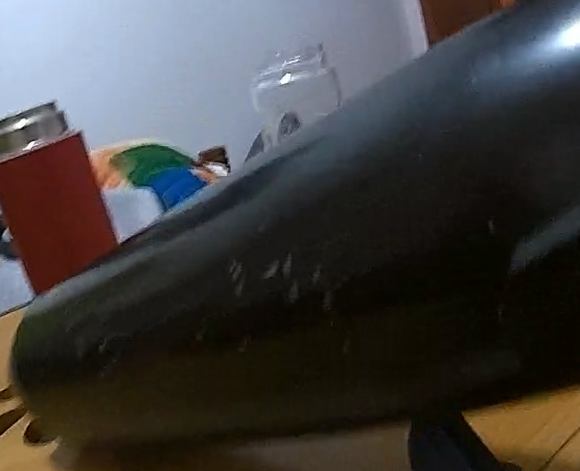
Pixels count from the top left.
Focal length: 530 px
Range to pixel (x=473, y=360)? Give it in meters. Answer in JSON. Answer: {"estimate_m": 0.067}
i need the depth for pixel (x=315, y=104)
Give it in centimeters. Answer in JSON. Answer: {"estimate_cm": 38.8}
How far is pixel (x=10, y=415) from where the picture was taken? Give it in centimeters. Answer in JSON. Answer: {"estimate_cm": 21.6}
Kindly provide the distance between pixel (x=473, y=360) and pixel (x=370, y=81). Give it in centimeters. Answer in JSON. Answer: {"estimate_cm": 246.2}
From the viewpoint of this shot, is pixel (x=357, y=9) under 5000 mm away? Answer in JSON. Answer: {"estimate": true}
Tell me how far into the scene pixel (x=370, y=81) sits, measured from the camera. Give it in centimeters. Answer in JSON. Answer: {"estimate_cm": 239.1}
